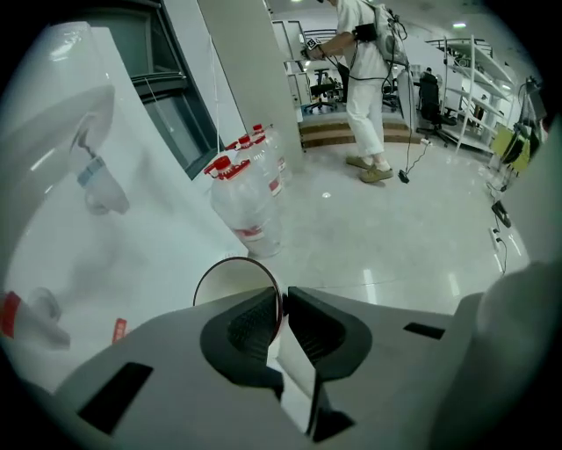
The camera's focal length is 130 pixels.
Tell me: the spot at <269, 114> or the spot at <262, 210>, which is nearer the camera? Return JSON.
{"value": "spot at <262, 210>"}
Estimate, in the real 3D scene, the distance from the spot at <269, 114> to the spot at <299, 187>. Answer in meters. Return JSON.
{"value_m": 0.667}
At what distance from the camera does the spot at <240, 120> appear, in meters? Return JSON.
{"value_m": 0.946}
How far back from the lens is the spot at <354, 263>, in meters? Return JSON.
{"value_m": 0.611}
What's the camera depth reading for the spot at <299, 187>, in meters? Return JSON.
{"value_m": 1.134}
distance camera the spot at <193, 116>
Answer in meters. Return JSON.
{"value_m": 0.870}
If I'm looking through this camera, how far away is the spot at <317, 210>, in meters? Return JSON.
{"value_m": 0.908}
